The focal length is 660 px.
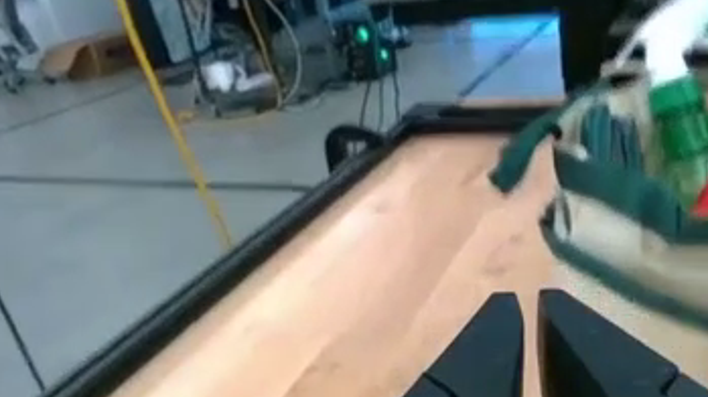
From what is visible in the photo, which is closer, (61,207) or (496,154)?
(496,154)

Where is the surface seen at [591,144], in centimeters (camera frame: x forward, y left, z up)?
(32.8, -12.4, 2.8)

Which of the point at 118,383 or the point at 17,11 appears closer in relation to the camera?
the point at 118,383

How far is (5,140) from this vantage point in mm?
5230

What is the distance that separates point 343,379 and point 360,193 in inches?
11.85

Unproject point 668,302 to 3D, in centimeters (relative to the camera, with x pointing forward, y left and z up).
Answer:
(24.1, -12.3, -4.1)

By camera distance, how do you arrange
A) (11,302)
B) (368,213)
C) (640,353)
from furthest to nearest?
(11,302), (368,213), (640,353)

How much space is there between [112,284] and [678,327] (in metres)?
2.67

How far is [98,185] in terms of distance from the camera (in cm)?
389.1

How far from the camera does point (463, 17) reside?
1.10 metres

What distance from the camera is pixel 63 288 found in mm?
2730

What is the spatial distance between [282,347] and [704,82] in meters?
0.32

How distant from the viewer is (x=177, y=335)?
48.4 centimetres

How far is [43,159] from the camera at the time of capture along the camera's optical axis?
4634mm

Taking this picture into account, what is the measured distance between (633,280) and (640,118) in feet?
0.49

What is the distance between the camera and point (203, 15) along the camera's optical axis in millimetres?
5341

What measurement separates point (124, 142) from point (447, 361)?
4.83m

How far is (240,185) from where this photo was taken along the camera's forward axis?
3.54 metres

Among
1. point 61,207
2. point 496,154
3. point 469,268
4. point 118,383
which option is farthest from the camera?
point 61,207

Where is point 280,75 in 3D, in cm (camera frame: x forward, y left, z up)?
(520.8, 53.5, 94.4)

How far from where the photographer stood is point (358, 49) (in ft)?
16.98

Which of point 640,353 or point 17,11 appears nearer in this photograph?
point 640,353

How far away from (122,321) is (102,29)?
190.79 inches
